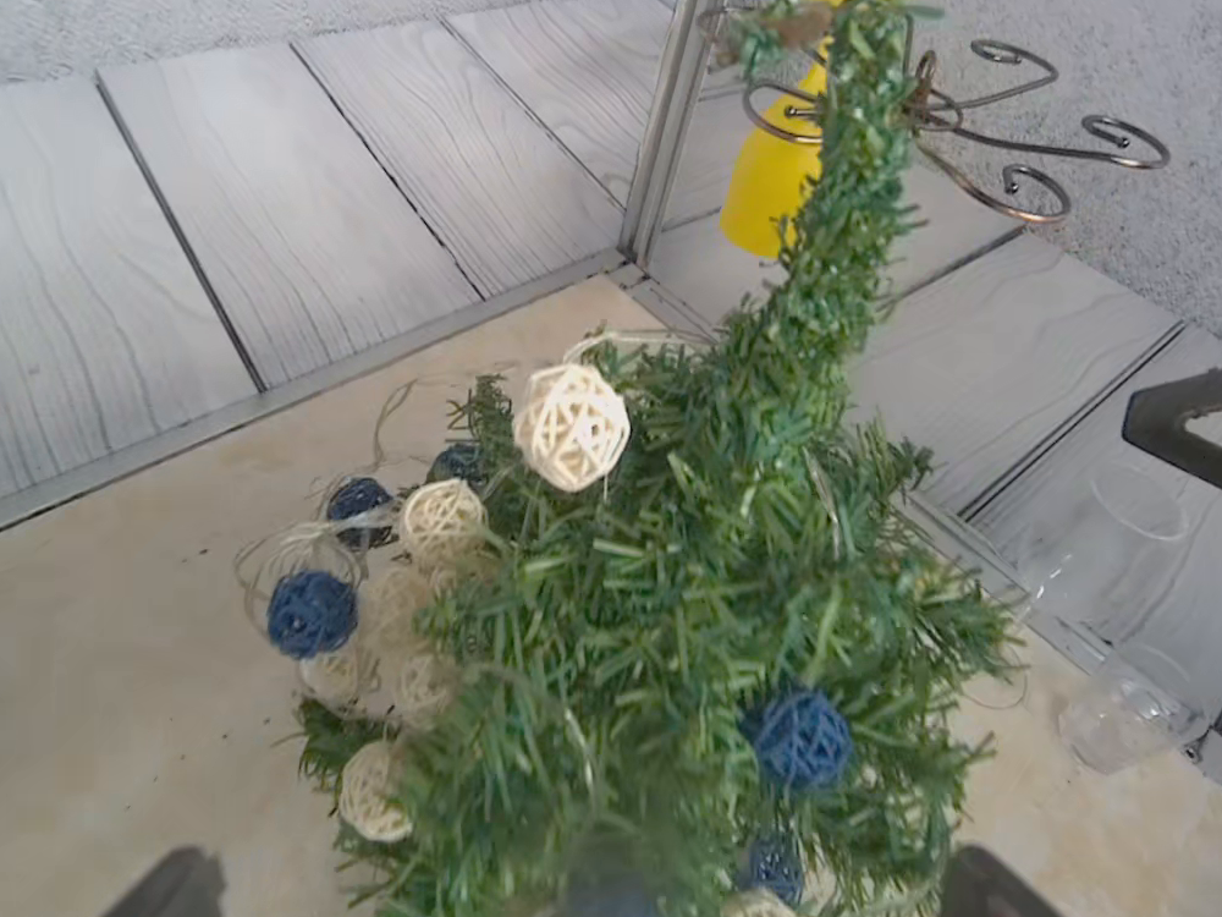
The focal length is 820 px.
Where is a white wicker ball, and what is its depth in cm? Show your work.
Location: (568, 417)
Opposite edges: (528, 383), (612, 468)
Span in the image = √((612 − 528)² + (468 − 383)²) = 120 px
Physical span ≈ 2.9 cm
Depth = focal length × physical span / span in the image = 820 × 2.9 / 120 = 19.8 cm
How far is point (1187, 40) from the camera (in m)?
0.530
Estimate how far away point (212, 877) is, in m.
0.091
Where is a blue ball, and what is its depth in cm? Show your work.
Location: (797, 728)
Opposite edges: (759, 759), (844, 720)
Span in the image = √((844 − 759)² + (759 − 720)²) = 94 px
Physical span ≈ 2.4 cm
Depth = focal length × physical span / span in the image = 820 × 2.4 / 94 = 20.9 cm
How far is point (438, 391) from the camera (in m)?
0.676
